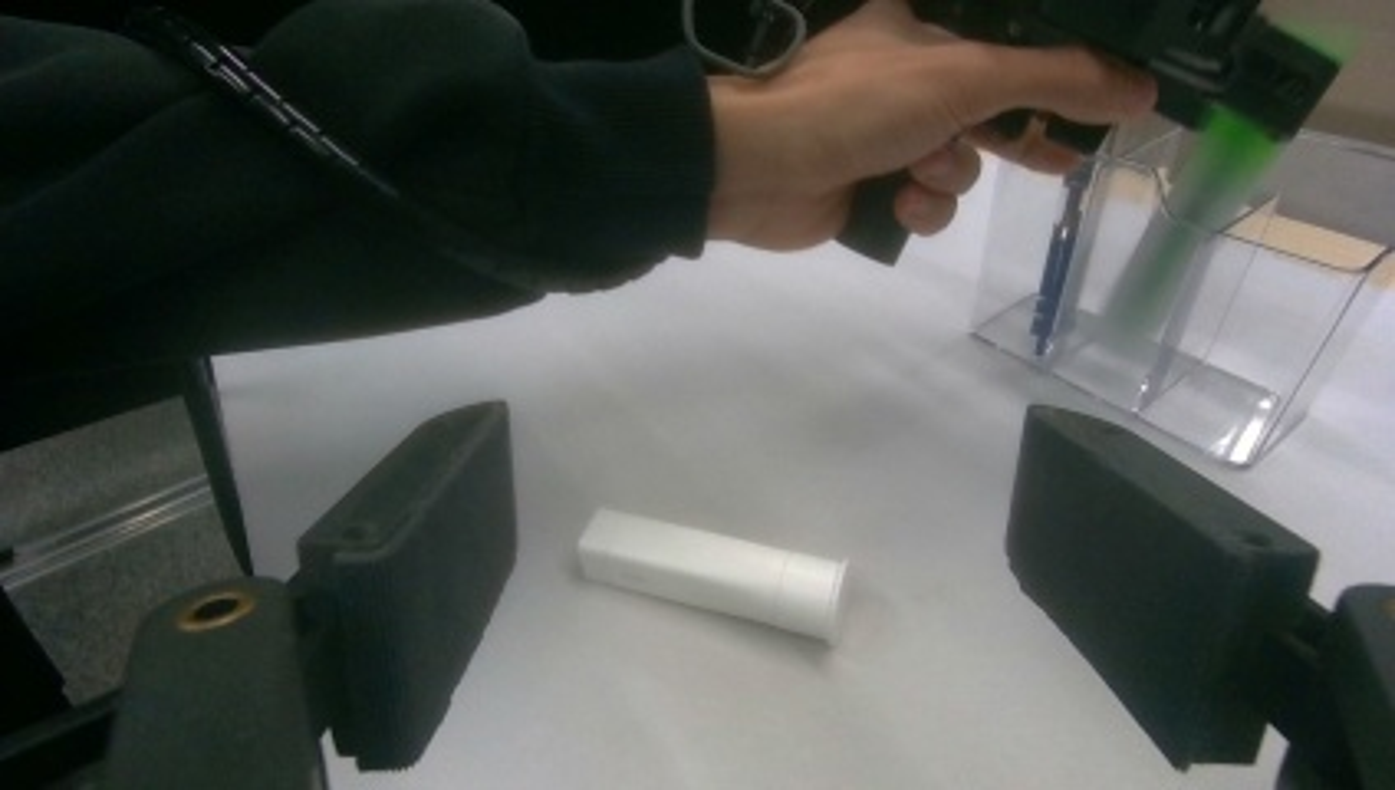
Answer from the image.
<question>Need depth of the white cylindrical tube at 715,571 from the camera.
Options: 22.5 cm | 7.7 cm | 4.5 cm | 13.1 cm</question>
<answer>22.5 cm</answer>
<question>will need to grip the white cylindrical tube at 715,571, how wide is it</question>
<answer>2.3 cm</answer>
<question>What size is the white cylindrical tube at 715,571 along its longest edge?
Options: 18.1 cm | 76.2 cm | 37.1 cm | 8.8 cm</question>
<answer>8.8 cm</answer>
